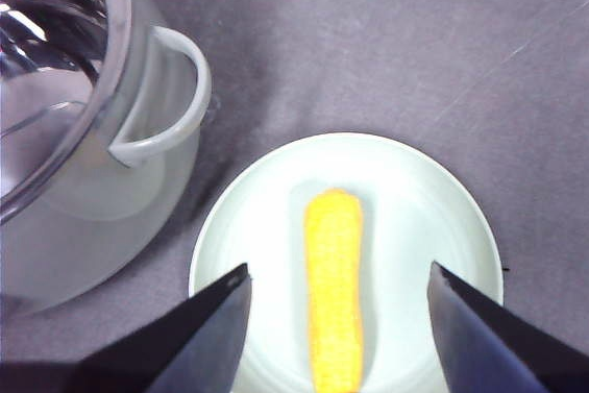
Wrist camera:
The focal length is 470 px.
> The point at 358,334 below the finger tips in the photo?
yes
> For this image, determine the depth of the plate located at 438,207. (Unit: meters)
0.332
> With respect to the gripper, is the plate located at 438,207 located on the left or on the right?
right
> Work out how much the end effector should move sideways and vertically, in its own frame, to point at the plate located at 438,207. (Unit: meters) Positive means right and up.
[0.069, -0.063]
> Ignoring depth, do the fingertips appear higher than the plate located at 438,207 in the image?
no
